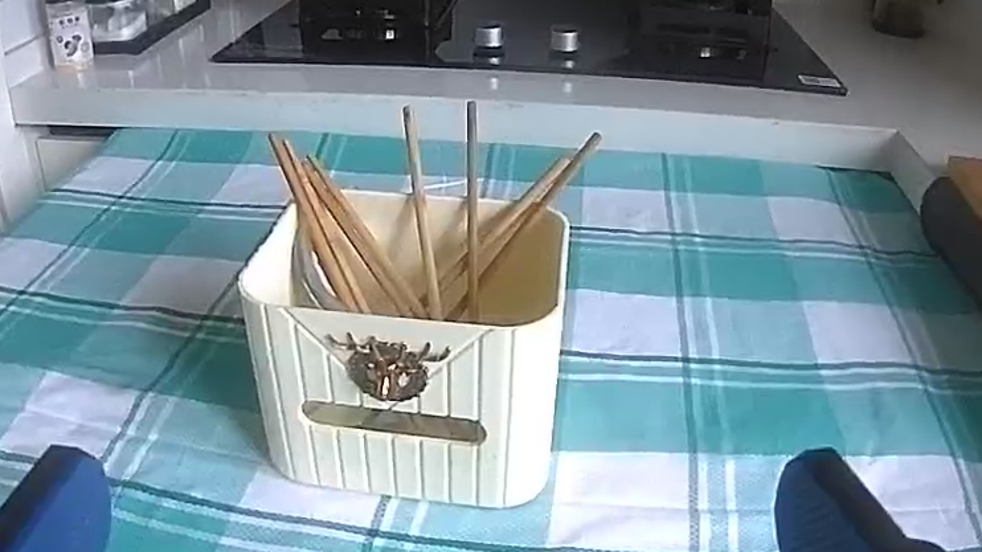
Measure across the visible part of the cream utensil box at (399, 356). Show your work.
True size: about 15.4 cm
Endpoints: (251, 356), (558, 358)
Size in pixels = sqrt((558 - 251)^2 + (358 - 356)^2) = 307 px
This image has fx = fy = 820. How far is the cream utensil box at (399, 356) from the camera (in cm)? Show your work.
Distance = focal length * true size / size in pixels = 820 * 15.4 / 307 = 41.1 cm
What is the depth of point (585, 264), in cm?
64.7
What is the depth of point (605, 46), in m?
0.977
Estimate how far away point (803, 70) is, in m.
0.901
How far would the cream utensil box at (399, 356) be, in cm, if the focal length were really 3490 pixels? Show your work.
Distance = focal length * true size / size in pixels = 3490 * 15.4 / 307 = 175.1 cm
